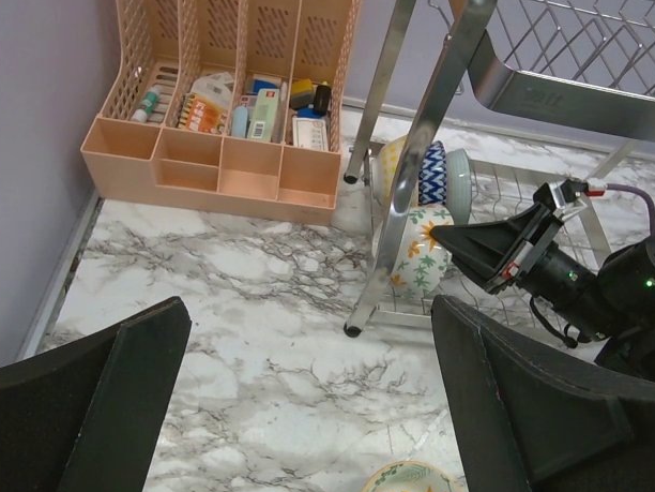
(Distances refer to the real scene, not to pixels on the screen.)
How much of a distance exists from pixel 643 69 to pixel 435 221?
2.006 ft

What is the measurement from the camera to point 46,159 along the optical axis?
49.0 centimetres

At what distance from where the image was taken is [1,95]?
0.404 meters

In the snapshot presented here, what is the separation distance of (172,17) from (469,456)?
0.784 metres

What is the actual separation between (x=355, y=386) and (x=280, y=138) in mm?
376

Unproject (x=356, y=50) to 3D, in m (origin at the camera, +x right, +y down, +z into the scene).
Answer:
(0.052, -0.343, 0.741)

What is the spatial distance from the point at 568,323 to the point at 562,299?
0.216 ft

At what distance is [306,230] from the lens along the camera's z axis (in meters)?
0.615

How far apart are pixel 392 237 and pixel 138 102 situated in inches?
19.97

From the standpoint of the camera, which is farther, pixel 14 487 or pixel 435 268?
pixel 435 268

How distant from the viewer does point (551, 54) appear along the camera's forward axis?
2.338ft

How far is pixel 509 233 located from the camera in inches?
17.55

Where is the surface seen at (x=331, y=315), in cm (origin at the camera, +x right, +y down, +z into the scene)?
(0.5, 9.1, 54.7)

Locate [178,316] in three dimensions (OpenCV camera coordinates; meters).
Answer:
(-0.050, 0.024, 0.140)

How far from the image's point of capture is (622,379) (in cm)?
7.3

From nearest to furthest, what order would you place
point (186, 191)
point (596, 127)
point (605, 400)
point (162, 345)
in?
point (605, 400) → point (162, 345) → point (596, 127) → point (186, 191)

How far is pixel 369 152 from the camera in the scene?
0.643 metres

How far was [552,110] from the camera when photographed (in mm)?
277

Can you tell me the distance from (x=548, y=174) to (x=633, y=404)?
72.8 centimetres

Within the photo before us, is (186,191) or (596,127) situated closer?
(596,127)

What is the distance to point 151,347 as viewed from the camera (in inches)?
4.71

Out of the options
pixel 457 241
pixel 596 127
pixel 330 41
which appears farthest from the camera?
pixel 330 41

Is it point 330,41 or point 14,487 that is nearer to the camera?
point 14,487
